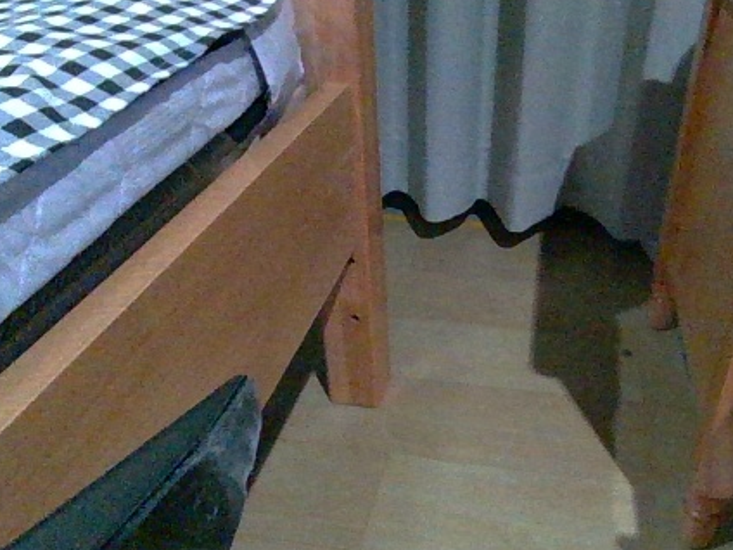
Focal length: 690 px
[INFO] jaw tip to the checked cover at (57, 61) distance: 0.314 metres
